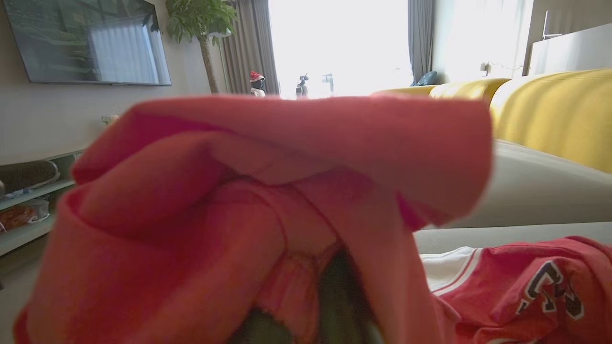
What distance separates the point at (531, 158) from the point at (191, 69)?
a: 5.7 m
b: 3.3 m
b
how far is it the point at (485, 42) to the point at (64, 80)
a: 1.6 m
b: 3.3 m
c: 6.9 m
b
distance from the point at (53, 113) to the point at (45, 186)?
a: 0.1 m
b: 0.3 m
c: 1.2 m
d: 0.6 m
d
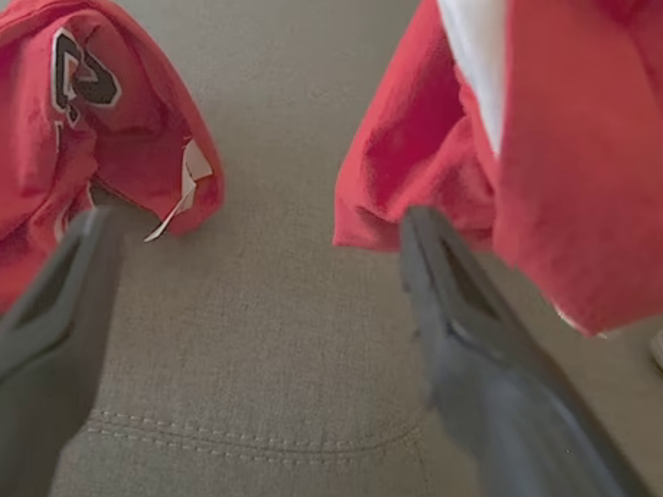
What distance separates the point at (199, 383) from the point at (141, 202)? No need to be exact.
0.1 m.
